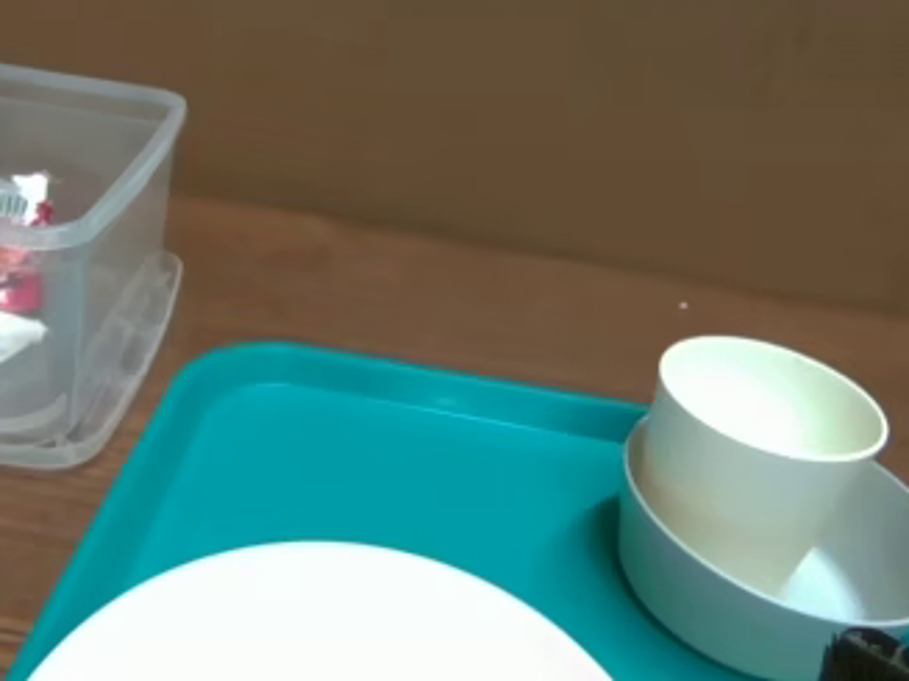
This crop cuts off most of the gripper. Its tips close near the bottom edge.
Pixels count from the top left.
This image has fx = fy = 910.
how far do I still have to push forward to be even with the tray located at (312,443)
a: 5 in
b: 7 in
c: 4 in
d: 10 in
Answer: d
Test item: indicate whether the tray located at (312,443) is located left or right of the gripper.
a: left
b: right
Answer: a
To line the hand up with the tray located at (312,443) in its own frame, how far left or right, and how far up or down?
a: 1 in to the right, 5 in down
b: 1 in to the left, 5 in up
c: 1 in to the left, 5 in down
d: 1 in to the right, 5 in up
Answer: c
